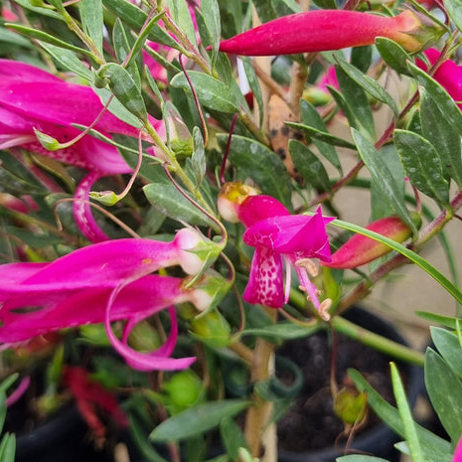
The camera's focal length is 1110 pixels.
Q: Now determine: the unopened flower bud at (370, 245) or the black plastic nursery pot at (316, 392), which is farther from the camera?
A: the black plastic nursery pot
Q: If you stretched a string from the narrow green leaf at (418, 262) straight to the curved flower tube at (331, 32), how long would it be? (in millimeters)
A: 27mm
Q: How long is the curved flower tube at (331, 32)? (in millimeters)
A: 24mm
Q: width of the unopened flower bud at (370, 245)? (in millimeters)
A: 4mm
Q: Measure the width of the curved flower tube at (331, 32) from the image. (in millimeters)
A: 5mm
